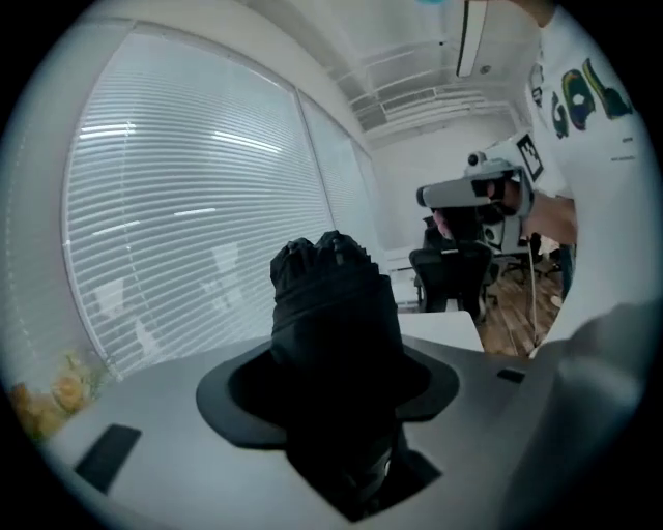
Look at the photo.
If I'm looking through this camera, how far away is the spot at pixel (207, 312)?
[1] 24.0 centimetres [2] 34.6 centimetres
2
Who is nearer to the camera, the spot at pixel (397, 235) or the spot at pixel (361, 237)?
[1] the spot at pixel (397, 235) [2] the spot at pixel (361, 237)
2
From where the camera is, is the spot at pixel (357, 156) the more distant one compared to the spot at pixel (193, 329)?
[1] No [2] Yes
2
Is it the case that the spot at pixel (237, 308) is closer to the camera than the spot at pixel (297, 234)?
[1] Yes [2] No
1
